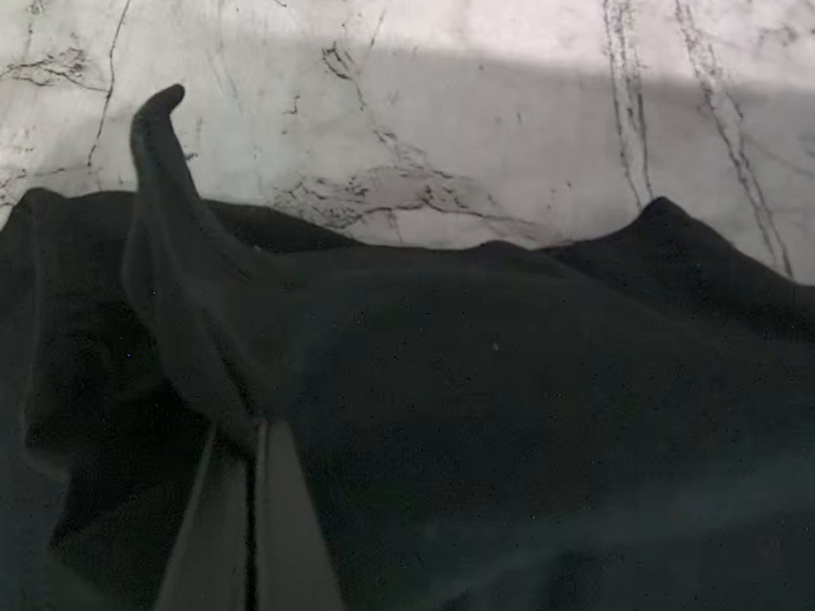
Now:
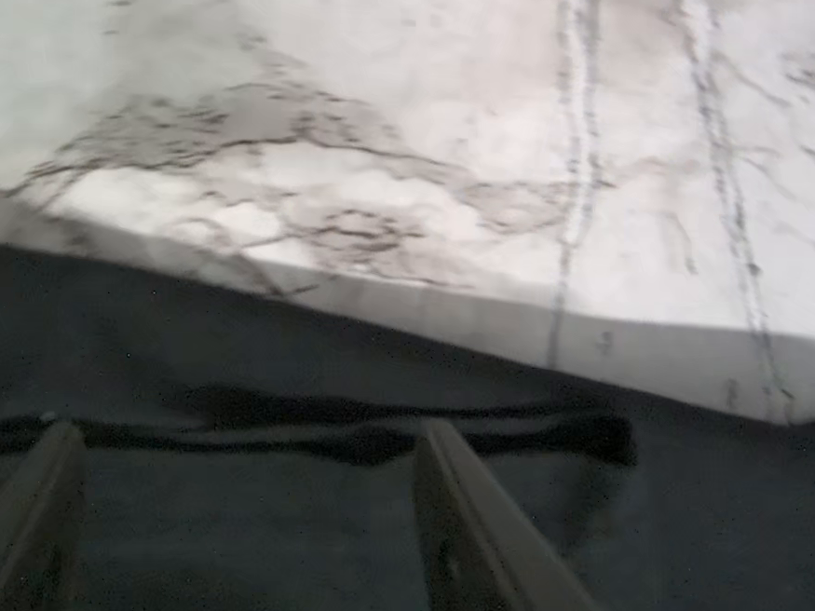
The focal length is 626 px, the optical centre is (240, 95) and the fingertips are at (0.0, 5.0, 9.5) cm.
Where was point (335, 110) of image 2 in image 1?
[449, 184]
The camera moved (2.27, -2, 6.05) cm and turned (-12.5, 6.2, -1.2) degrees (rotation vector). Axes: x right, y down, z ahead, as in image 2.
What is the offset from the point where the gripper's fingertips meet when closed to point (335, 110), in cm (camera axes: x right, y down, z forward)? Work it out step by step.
Match in image 1: (449, 184)
Lens distortion: small, but non-square pixels can throw off triangulation
Estimated depth ≈ 14.7 cm
Right of the camera = (x - centre x) · depth / focal length = (335 - 240) · 14.7 / 626 = 2.2 cm
Down from the camera = (y - centre y) · depth / focal length = (110 - 95) · 14.7 / 626 = 0.4 cm
From the fingertips = (right, down, depth) - fingertips = (2.2, 0.4, 14.7) - (0.0, 5.0, 9.5) = (2.2, -4.6, 5.2) cm
Between the fingers? no
